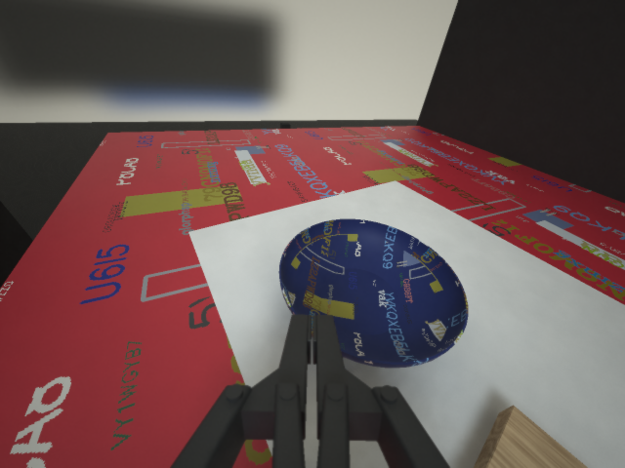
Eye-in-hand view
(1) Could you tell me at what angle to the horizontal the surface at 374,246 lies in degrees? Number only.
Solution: 40
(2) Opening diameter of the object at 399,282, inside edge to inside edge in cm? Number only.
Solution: 13.8
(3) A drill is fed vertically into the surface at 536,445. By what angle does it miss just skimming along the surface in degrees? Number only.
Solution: 90
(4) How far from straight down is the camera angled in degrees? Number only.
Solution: 52
